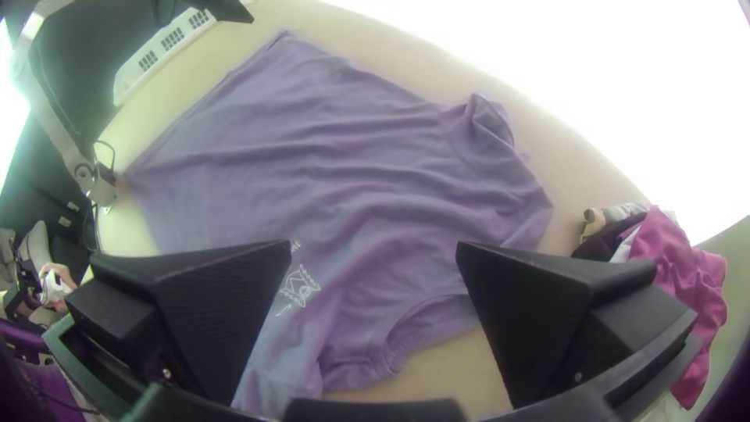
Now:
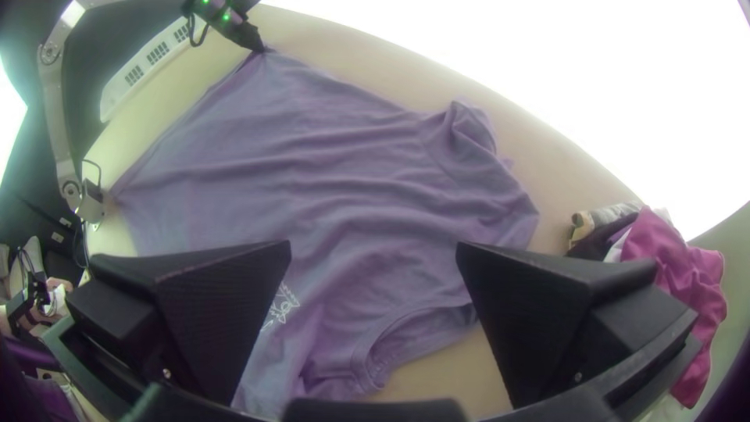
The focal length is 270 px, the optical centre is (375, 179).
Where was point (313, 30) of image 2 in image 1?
[333, 19]
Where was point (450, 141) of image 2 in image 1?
[470, 133]
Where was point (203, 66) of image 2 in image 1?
[221, 51]
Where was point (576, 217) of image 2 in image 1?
[588, 213]
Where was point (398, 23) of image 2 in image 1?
[418, 15]
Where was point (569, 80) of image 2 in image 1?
[584, 79]
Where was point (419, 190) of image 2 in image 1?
[440, 179]
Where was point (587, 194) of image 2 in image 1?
[599, 191]
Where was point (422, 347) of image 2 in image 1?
[438, 333]
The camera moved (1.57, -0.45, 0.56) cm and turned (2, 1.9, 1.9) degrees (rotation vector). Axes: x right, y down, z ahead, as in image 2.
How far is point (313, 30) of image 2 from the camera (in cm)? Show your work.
Match in image 1: (333, 19)
Lens distortion: too large to triangulate
Depth: about 51.9 cm
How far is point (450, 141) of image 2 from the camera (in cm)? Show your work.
Match in image 1: (470, 133)
Lens distortion: small
Corrected for the turn = (470, 133) rotated by (-2, -1.9, -1.9) degrees = (458, 140)
Shift in x = 458 - 450 = 8 px, too small to triangulate
Depth: about 35.8 cm
